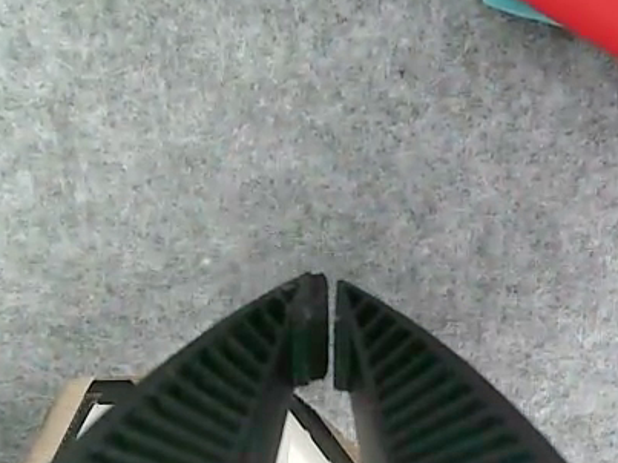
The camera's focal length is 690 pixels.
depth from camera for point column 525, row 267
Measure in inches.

8.9 in

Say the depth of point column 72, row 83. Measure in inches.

8.3 in

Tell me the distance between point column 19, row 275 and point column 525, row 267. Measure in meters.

0.165 m

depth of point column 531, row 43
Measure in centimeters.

19.6 cm

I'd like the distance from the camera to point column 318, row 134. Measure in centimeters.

21.1 cm

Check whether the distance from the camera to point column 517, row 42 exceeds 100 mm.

yes

